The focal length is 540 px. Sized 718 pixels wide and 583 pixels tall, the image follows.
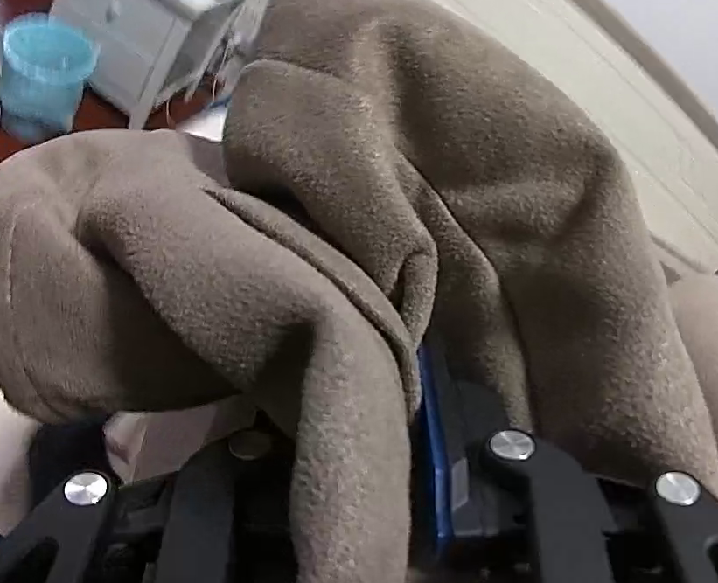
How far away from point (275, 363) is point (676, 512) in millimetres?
67

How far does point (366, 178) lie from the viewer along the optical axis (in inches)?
4.14

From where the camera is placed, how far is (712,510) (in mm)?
65

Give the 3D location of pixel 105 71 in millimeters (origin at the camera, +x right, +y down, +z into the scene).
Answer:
(-736, -605, 1334)

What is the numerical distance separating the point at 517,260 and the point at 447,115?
1.45 inches

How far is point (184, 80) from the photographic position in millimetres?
1518

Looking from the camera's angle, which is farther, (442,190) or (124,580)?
(442,190)

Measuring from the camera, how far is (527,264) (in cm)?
11.4

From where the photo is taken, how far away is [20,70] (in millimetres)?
1033

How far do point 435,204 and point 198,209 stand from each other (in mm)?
50

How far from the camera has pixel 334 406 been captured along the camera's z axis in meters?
0.08

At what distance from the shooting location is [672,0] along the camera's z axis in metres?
1.22

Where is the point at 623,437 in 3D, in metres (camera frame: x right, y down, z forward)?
(0.049, 0.029, 0.091)

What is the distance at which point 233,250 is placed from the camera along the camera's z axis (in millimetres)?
90

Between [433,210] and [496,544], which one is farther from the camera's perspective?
[433,210]

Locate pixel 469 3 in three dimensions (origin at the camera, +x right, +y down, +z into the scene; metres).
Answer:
(0.308, -0.801, 1.343)

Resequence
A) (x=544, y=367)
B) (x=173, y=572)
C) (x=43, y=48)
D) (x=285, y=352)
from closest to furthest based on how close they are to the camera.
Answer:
(x=173, y=572) < (x=285, y=352) < (x=544, y=367) < (x=43, y=48)

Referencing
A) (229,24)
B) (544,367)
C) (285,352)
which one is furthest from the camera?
(229,24)

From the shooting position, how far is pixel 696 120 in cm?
140.7

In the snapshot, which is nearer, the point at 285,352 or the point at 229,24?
the point at 285,352

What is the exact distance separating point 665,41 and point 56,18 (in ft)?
5.96

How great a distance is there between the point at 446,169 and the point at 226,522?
0.278 ft

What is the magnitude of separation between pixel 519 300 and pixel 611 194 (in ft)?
0.10
